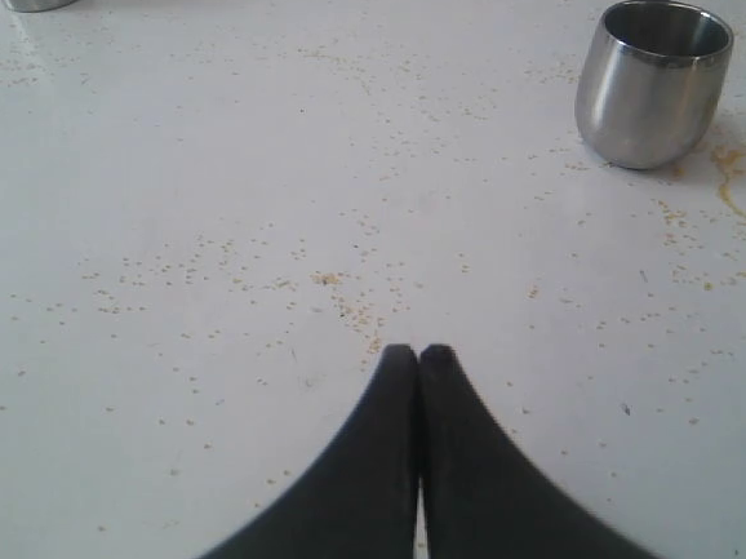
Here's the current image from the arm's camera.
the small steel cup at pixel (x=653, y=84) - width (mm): 71
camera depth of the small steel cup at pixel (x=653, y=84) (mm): 325
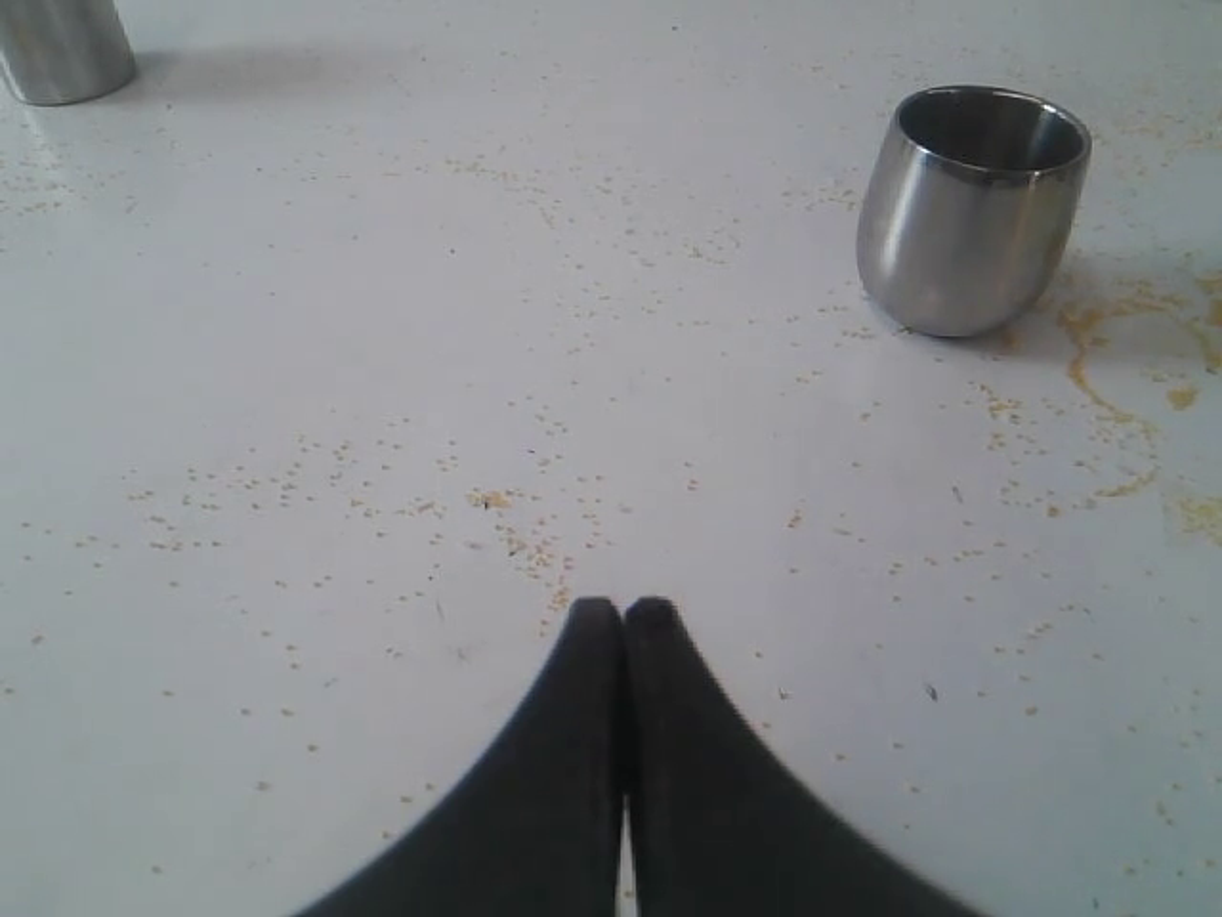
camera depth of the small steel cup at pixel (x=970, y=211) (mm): 325
